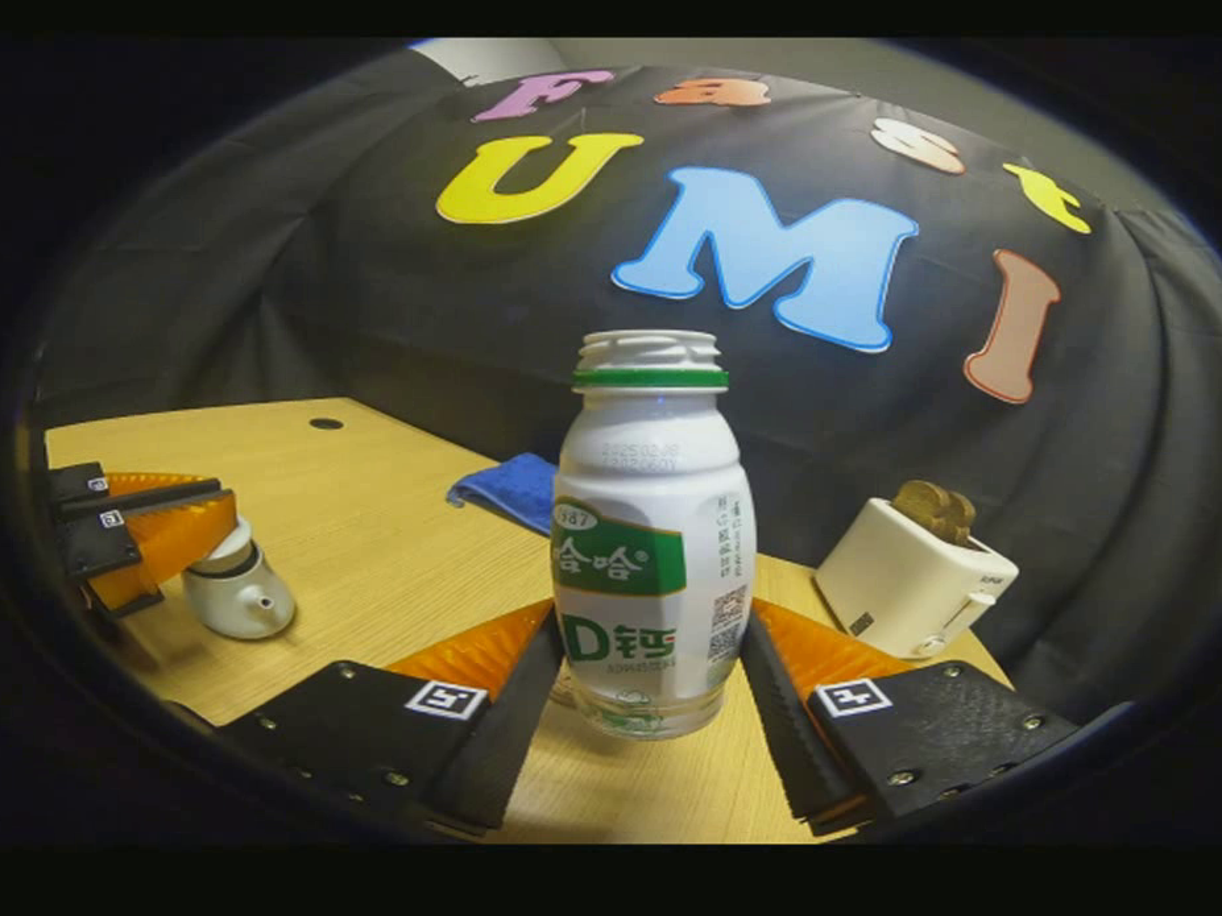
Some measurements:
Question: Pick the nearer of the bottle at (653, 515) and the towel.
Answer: That's the bottle.

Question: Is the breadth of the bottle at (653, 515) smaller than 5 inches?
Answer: yes

